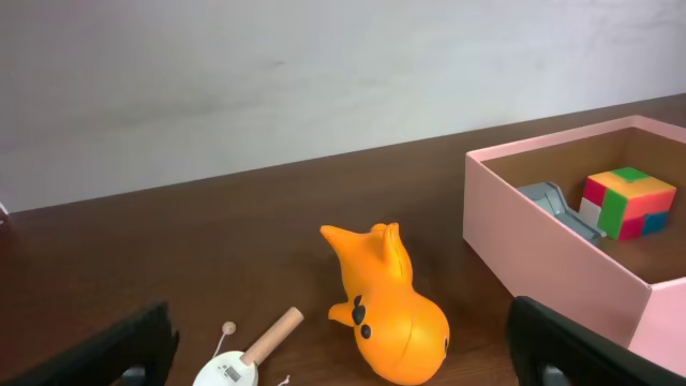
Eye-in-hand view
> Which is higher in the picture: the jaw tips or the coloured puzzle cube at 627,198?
the coloured puzzle cube at 627,198
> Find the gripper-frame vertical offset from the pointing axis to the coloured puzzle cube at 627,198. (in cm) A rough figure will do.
down: 7 cm
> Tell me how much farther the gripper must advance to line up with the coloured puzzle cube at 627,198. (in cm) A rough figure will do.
about 21 cm
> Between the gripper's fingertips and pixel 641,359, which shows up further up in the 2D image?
the gripper's fingertips
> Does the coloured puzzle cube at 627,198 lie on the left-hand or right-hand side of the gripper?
right
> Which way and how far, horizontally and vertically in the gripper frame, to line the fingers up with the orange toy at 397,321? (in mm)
right: 35 mm, down: 99 mm
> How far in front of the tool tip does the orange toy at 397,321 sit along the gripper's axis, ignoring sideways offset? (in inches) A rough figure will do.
about 4 in
